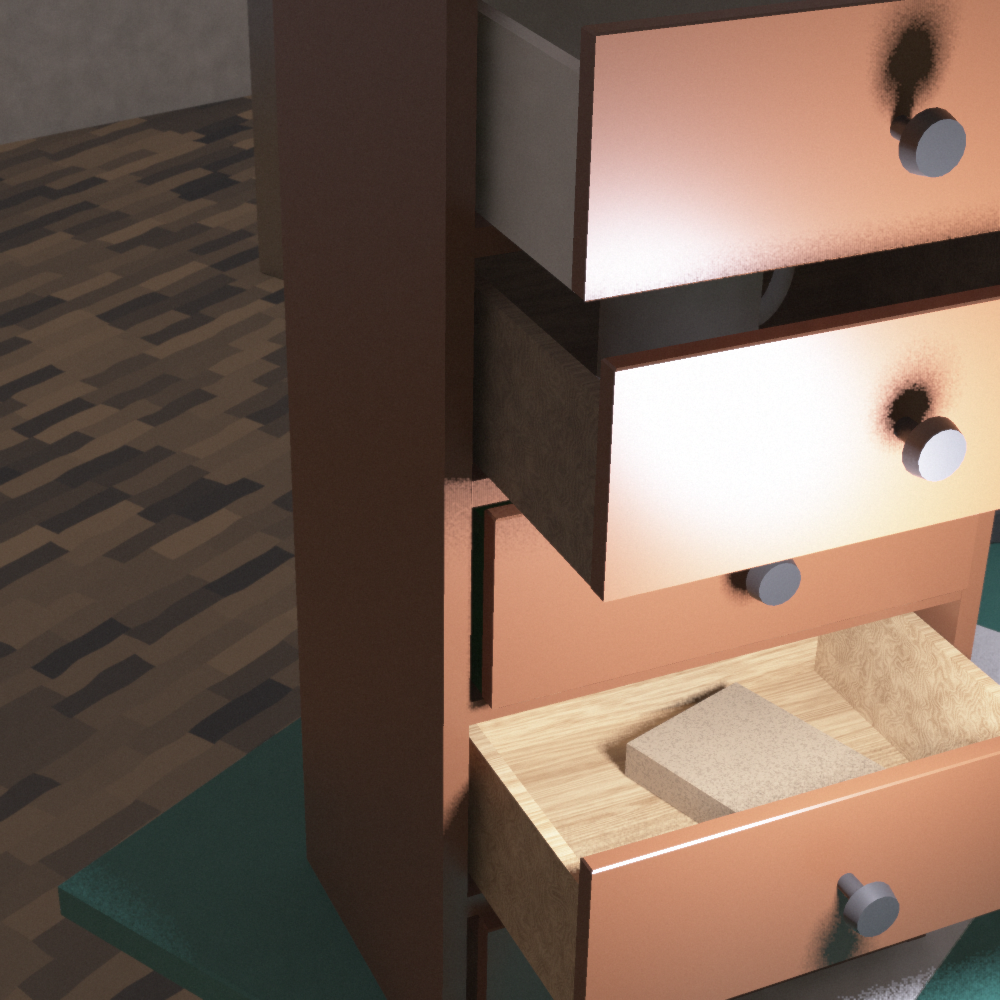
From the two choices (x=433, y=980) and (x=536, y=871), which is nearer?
(x=536, y=871)

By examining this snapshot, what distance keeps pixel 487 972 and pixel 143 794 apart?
152.3cm

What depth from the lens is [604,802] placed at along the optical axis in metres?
1.08

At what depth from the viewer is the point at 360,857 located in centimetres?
113.9

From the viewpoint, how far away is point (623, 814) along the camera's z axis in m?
1.08

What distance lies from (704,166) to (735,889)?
0.35 metres

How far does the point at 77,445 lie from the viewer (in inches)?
129.98

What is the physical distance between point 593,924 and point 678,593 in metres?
0.17

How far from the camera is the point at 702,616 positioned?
981 millimetres

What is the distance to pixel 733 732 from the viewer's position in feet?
3.62

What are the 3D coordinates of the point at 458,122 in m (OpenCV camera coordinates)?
(-0.017, -0.156, 0.810)

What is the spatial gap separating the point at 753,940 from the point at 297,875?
39.3 cm

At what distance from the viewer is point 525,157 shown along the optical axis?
2.613 feet

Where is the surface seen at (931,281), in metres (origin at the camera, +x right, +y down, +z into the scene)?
(0.224, -0.113, 1.014)

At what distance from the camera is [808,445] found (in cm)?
81.4

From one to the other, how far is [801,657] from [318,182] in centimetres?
43.3

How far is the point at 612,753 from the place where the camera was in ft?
3.69

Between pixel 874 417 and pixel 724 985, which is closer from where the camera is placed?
pixel 874 417

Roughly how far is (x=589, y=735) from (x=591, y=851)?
0.342 ft

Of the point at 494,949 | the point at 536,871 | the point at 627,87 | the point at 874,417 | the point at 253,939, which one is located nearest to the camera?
the point at 627,87

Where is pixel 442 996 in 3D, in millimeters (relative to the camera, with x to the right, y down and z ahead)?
(-31, 265, 1045)

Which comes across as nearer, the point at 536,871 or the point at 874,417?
the point at 874,417

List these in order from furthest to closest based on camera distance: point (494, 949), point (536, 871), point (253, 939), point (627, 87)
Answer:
1. point (253, 939)
2. point (494, 949)
3. point (536, 871)
4. point (627, 87)
